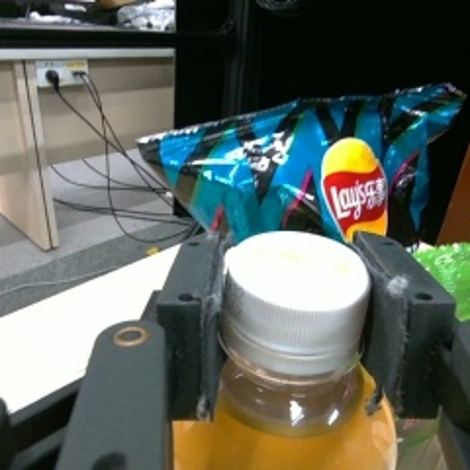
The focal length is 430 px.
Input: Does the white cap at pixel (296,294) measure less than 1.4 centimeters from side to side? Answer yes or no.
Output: no
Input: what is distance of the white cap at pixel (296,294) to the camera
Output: approx. 3.1 inches
